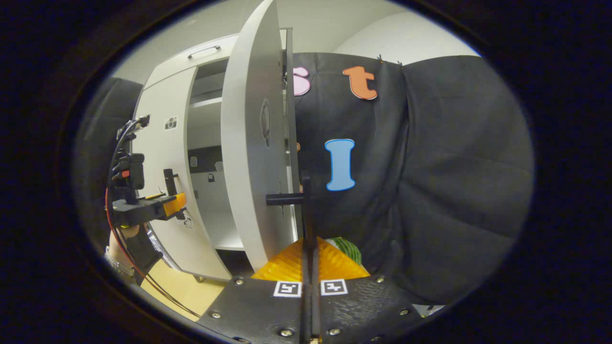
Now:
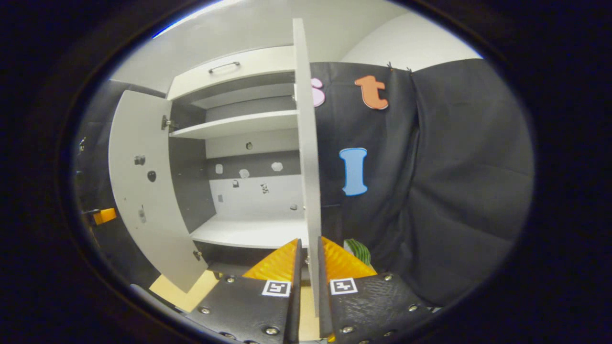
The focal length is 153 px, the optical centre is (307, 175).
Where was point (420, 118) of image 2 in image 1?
[410, 111]
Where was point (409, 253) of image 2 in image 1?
[400, 252]
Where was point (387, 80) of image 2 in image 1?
[377, 71]
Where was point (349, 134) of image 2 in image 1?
[336, 124]
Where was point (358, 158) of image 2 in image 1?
[345, 150]
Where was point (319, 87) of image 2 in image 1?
[304, 75]
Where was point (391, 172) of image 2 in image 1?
[380, 165]
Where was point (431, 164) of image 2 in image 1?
[423, 157]
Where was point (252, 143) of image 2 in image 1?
hidden
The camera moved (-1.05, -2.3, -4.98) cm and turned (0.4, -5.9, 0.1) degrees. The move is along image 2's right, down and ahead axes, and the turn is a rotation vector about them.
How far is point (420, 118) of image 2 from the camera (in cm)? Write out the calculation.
Match in image 1: (410, 111)
Lens distortion: too large to triangulate
Depth ≈ 47.2 cm
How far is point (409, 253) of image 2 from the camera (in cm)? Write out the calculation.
Match in image 1: (400, 252)
Lens distortion: too large to triangulate
Depth ≈ 51.2 cm
